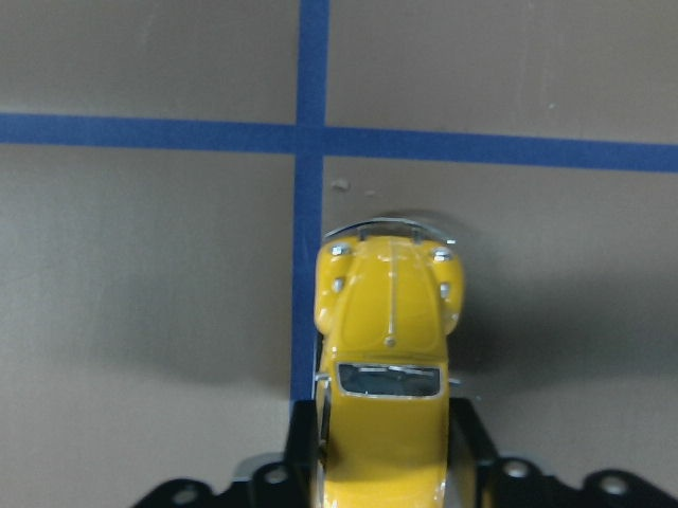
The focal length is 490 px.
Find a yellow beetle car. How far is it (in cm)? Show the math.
Location: (389, 275)
Edge pixels: (319, 363), (447, 363)
Size in pixels = 447 - 319 = 128 px
True size: about 3.9 cm
Distance from the camera = focal length * true size / size in pixels = 490 * 3.9 / 128 = 14.9 cm
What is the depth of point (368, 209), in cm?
17.6
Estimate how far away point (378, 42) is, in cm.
16.9
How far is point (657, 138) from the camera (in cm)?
17.7
